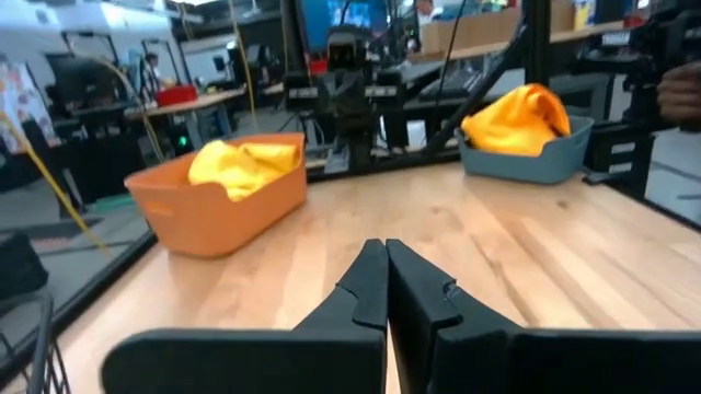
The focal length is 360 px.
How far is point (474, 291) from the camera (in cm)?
35.5
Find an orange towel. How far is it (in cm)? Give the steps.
Location: (524, 119)
Endpoints: (501, 98), (535, 156)
Size in pixels = √((535 - 501)² + (156 - 98)²) = 67 px
Real size ≈ 11.9 cm
Depth = focal length · real size / size in pixels = 360 · 11.9 / 67 = 63.9 cm
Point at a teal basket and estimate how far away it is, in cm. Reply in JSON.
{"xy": [549, 169], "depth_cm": 54.6}
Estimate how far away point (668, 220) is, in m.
0.415
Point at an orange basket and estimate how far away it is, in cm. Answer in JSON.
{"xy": [205, 224], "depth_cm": 48.3}
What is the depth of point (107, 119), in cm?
394.5
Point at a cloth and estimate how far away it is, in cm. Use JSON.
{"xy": [244, 165], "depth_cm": 62.3}
